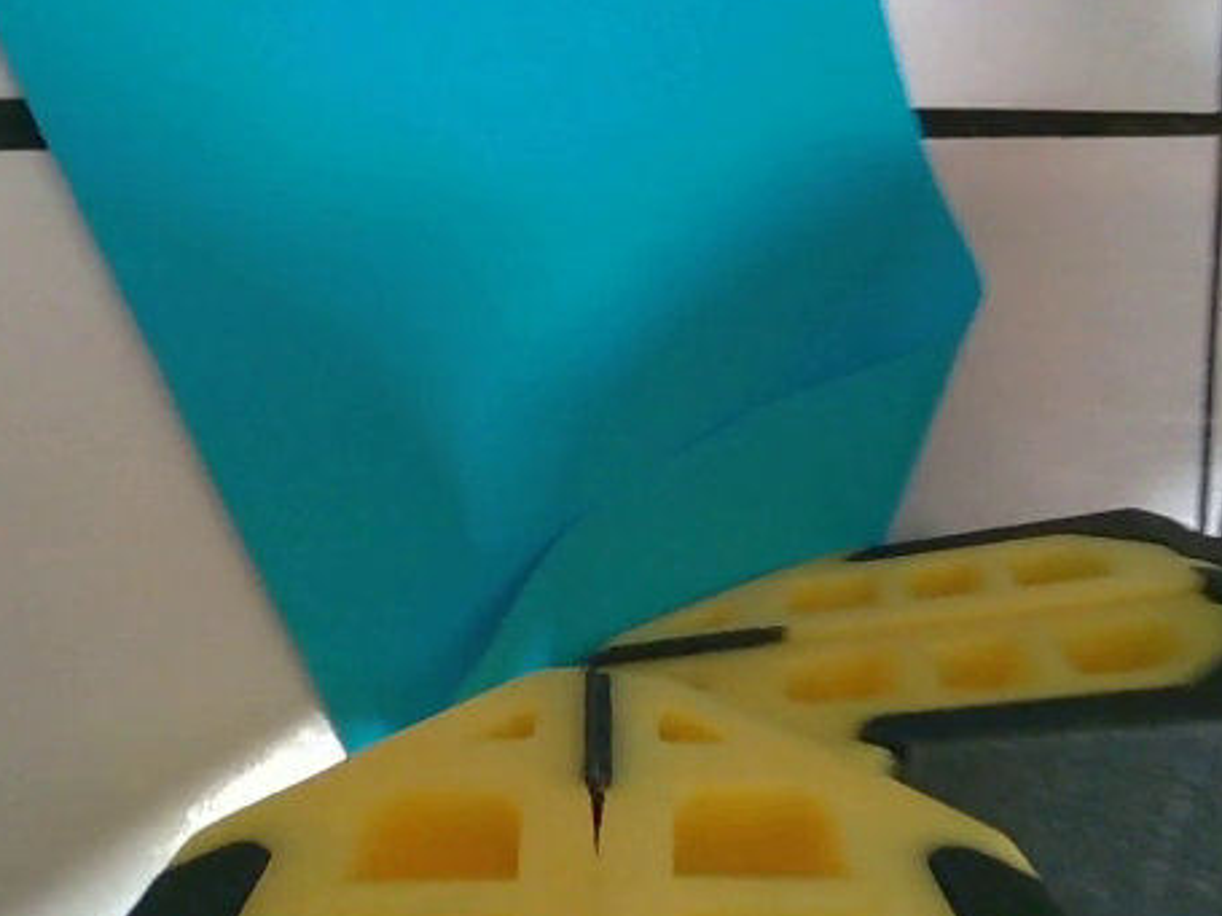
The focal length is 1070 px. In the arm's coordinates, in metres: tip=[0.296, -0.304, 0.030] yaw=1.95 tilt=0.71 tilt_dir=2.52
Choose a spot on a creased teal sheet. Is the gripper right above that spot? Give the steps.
Creased teal sheet: at (441, 30)
Where the gripper would land: (488, 656)
Gap right in the picture ≈ -0.004 m
Gap up in the picture ≈ 0.062 m
Picture right, in the arm's axes = (cos(yaw), sin(yaw)) = (cos(1.95), sin(1.95)) = (-0.370, 0.929)
Picture up, in the arm's axes = (-sin(yaw), cos(yaw)) = (-0.929, -0.370)
Move = gap right × picture right + gap up × picture up = -0.004 × (-0.370, 0.929) + 0.062 × (-0.929, -0.370) = (-0.056, -0.027) m
New position = tip + move = (0.296, -0.304) + (-0.056, -0.027) = (0.240, -0.331) m
Distance to move = √((-0.056)² + (-0.027)²) = 0.062 m
Lined up (within 0.02 m)? 0.062 ≥ 0.02, so no
